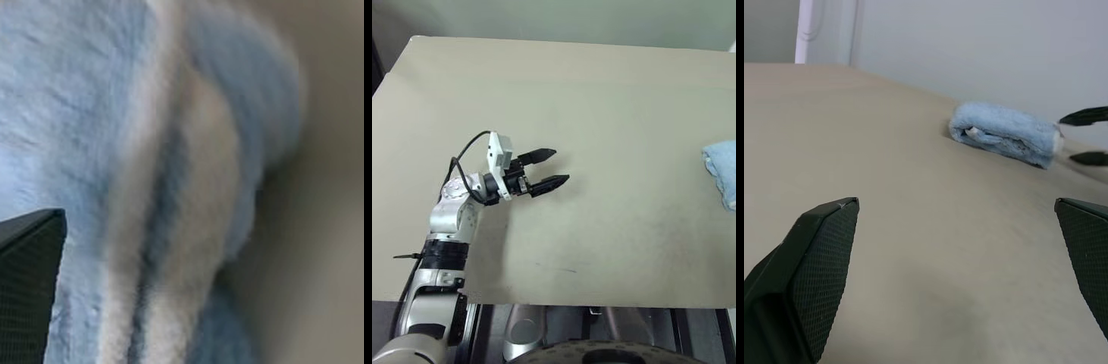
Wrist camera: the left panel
Depth estimate for the towel at (122, 241), please. I need it in millimetres. approximately 97 mm
What's farther from the viewpoint: point (232, 116) or point (229, 330)? point (229, 330)
Where along the depth axis is point (259, 70), counting from the camera, in millimetres? approximately 114 mm
depth check: point (122, 190) beyond point (287, 134)? True or false? false
What's the depth to point (103, 306), in millimetres? approximately 100 mm
